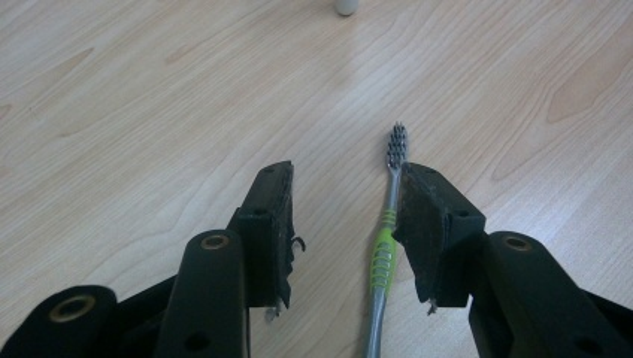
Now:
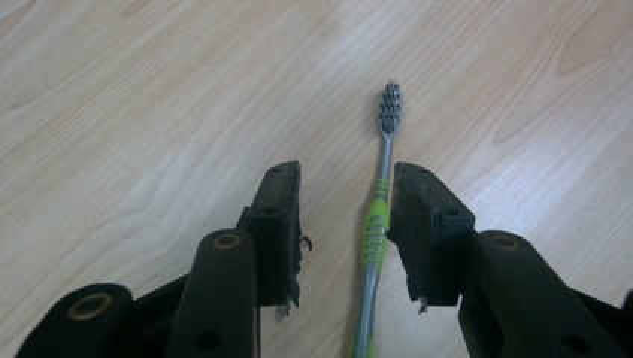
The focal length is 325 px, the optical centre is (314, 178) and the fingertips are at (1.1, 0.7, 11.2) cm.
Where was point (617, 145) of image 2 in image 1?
[605, 186]
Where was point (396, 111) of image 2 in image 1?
[402, 149]
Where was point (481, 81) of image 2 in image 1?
[478, 126]
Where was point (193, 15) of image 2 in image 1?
[226, 63]
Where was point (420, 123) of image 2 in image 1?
[424, 161]
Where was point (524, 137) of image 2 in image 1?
[519, 177]
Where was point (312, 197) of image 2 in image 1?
[325, 225]
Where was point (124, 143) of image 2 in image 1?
[157, 170]
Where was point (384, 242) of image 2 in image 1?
[391, 268]
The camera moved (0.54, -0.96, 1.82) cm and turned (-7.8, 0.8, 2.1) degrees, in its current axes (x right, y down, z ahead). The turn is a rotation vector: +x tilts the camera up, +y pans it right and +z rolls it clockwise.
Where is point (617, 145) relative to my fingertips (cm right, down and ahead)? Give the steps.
In image 1: (605, 186)
Lens distortion: small
With the camera's turn undone = (605, 186) rotated by (7.8, -0.8, -2.1) degrees = (599, 131)
Parallax in x = 599 - 617 = -18 px
Pixels from centre = 599 - 314 = 285 px
Depth = (focal length * move right - pixels from centre * move ahead) / parallax = (325 * 0.54 - 285 * 1.82) / (-18) = (175.5 - 518.7) / (-18) = -343.2 / (-18) = 19.1 cm
Right of the camera ~ 18.0 cm
Down from the camera ~ -2.0 cm
Offset = (right, down, depth) - fingertips = (18.0, -2.0, 19.1) - (1.1, 0.7, 11.2) = (16.9, -2.7, 7.9) cm
Between the fingers? no
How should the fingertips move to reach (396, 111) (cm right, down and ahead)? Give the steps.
In image 1: (402, 149)
Lens distortion: small
With the camera's turn undone = (402, 149) rotated by (7.8, -0.8, -2.1) degrees = (397, 101)
Parallax in y = 101 - 111 = -10 px
Pixels from centre = 101 - 178 = -77 px
Depth = (focal length * move down - pixels from centre * move ahead) / parallax = (325 * (-0.96) - (-77) * 1.82) / (-10) = (-312 - (-140.14)) / (-10) = -171.86 / (-10) = 17.2 cm
Right of the camera = (x - centre x) * depth / focal length = (396 - 314) * 17.2 / 325 = 4.3 cm
Down from the camera = (y - centre y) * depth / focal length = (111 - 178) * 17.2 / 325 = -3.5 cm
Offset = (right, down, depth) - fingertips = (4.3, -3.5, 17.2) - (1.1, 0.7, 11.2) = (3.2, -4.2, 6.0) cm
Between the fingers? no
